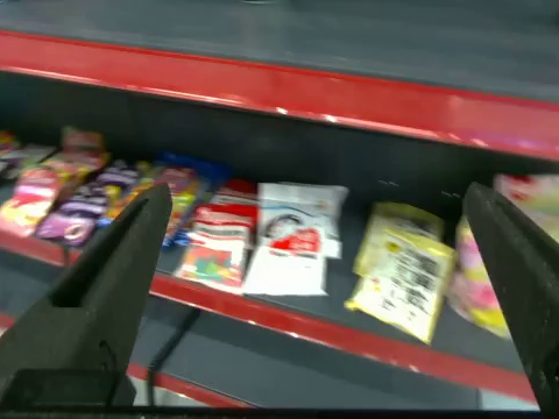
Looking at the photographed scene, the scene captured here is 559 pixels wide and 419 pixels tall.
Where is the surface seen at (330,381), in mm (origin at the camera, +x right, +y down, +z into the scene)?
(126, 421, 938)

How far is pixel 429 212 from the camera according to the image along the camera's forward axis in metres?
0.760

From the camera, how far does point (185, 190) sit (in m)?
0.794

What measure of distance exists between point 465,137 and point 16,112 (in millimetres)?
1082

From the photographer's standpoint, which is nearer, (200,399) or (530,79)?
(530,79)

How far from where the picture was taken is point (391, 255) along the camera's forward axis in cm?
66.7

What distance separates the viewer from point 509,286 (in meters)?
0.104

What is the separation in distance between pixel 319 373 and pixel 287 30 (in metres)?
0.814

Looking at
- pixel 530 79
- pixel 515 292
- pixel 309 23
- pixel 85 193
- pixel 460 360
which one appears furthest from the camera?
pixel 85 193

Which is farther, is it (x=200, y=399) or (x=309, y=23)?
(x=200, y=399)

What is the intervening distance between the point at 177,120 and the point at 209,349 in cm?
57.8

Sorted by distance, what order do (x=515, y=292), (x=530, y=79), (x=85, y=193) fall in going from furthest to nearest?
(x=85, y=193), (x=530, y=79), (x=515, y=292)

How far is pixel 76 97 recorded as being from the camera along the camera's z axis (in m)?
0.883

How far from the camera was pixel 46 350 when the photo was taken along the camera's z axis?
0.071 meters

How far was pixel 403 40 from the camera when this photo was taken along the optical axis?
37.6cm

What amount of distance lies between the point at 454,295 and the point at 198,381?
2.134 ft

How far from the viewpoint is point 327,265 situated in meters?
0.688

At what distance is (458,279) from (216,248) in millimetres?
407

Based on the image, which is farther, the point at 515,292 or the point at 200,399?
the point at 200,399

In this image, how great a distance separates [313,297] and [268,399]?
0.417 metres

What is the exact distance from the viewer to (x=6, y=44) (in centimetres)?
42.5

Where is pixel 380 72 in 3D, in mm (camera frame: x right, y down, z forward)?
(84, -113, 317)

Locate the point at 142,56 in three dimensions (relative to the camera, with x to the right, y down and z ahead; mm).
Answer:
(-131, -148, 375)
